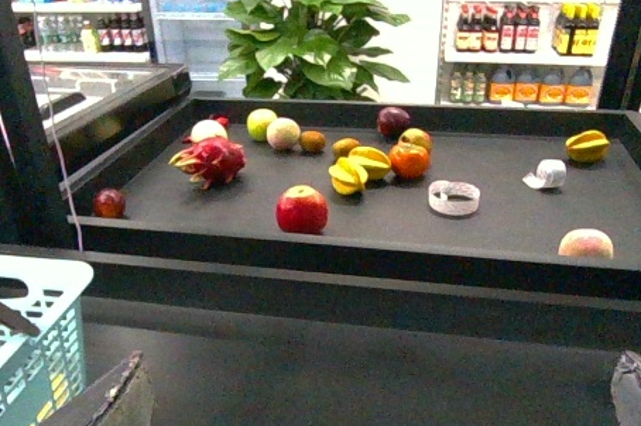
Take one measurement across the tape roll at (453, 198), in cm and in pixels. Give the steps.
Physical size ≈ 9.5 cm
Edge pixels: (429, 198), (479, 198)
Size in the image = 479 − 429 = 50 px
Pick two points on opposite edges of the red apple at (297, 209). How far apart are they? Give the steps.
Physical size ≈ 9.3 cm
Edge pixels: (276, 209), (328, 209)
Size in the image = 328 − 276 = 52 px
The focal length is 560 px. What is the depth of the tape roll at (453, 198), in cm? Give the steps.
Distance from the camera = focal length × physical size ÷ size in the image = 560 × 9.5 ÷ 50 = 106.4 cm
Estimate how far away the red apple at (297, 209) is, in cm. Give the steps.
Distance from the camera = focal length × physical size ÷ size in the image = 560 × 9.3 ÷ 52 = 100.2 cm
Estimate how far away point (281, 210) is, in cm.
99.8
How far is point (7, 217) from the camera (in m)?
0.873
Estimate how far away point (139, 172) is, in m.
1.276
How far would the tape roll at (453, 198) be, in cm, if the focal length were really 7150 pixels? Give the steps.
Distance from the camera = focal length × physical size ÷ size in the image = 7150 × 9.5 ÷ 50 = 1358.5 cm
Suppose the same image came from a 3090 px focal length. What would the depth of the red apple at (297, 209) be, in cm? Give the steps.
Distance from the camera = focal length × physical size ÷ size in the image = 3090 × 9.3 ÷ 52 = 552.6 cm
